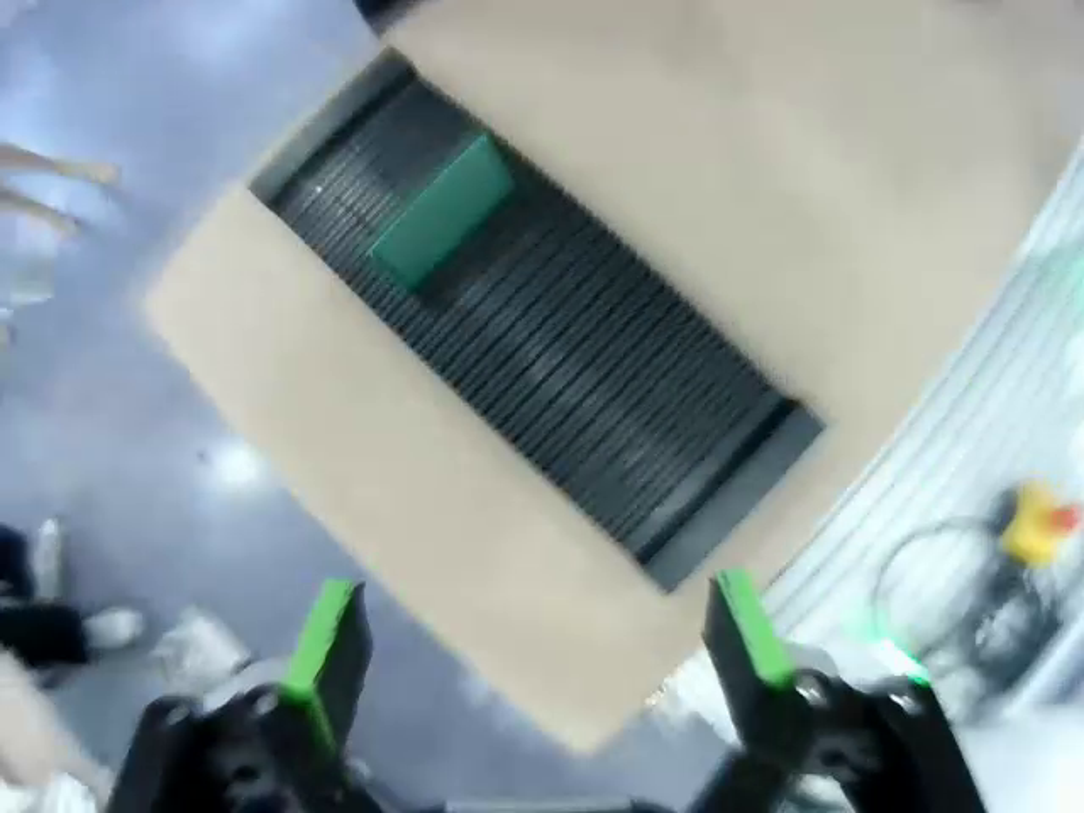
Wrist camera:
* **width (the rack at pixel (576, 392)):** 172 millimetres
* **the rack at pixel (576, 392) depth from viewpoint:** 463 millimetres
* **the PCB at pixel (441, 214) distance from lens:** 431 millimetres
